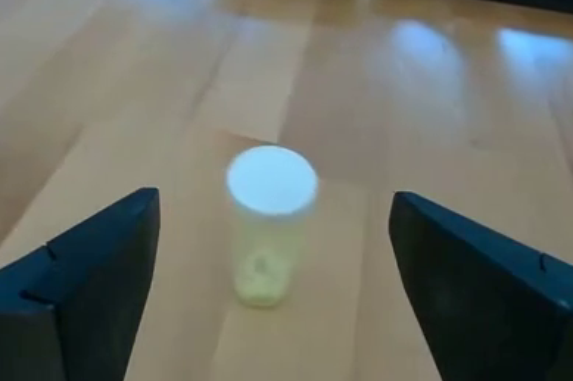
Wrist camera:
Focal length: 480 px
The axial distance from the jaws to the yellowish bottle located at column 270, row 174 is 3.2 centimeters.
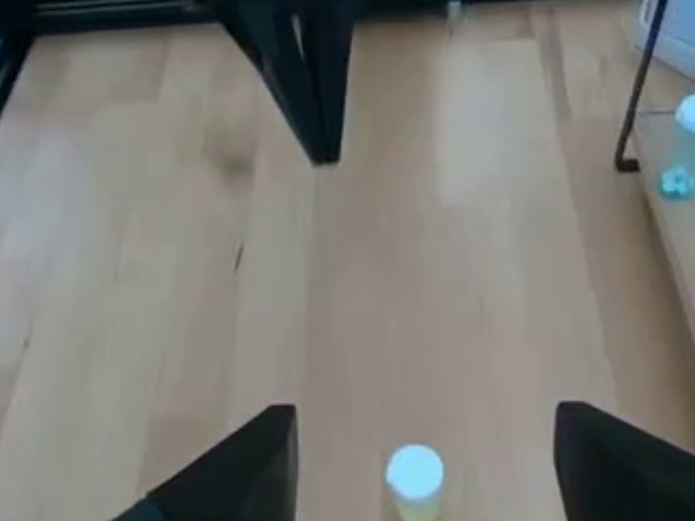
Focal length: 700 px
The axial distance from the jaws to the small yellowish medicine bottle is 18.8 centimeters.
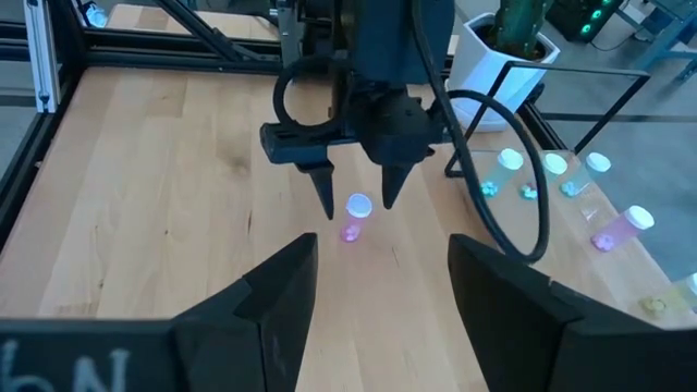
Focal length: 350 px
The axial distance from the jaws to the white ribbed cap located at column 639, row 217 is 24.7 centimeters.
